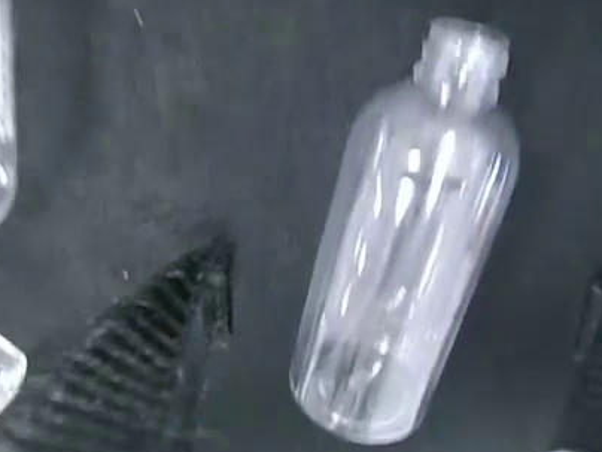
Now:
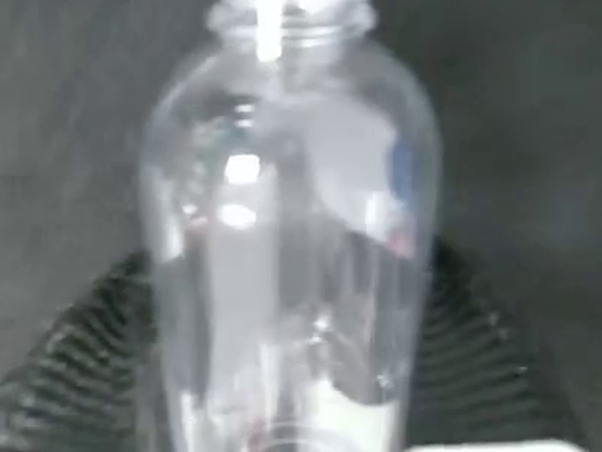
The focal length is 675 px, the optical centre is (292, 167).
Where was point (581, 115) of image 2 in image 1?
out of view
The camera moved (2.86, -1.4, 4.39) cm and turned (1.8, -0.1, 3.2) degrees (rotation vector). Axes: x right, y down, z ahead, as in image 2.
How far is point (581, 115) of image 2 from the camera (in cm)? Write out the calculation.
Match in image 1: out of view, so can't triangulate
Estimated depth ≈ 12.9 cm
